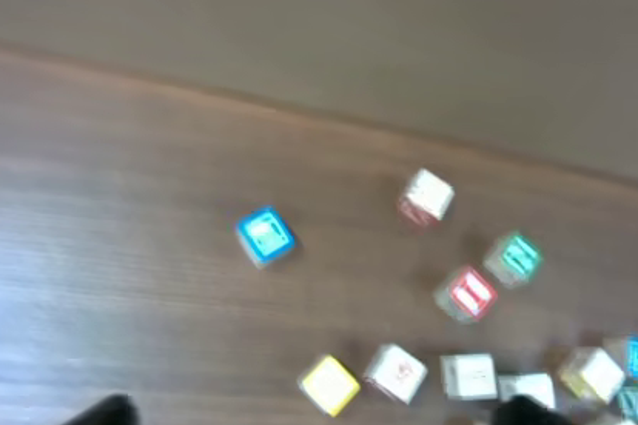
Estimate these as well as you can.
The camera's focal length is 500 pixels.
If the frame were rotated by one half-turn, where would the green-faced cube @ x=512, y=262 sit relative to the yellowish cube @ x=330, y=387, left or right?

left

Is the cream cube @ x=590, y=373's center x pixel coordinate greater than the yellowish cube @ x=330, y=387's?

yes

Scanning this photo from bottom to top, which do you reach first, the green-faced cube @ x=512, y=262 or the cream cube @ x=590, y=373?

the cream cube

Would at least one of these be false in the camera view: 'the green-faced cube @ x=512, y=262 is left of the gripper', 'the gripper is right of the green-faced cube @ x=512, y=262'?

yes

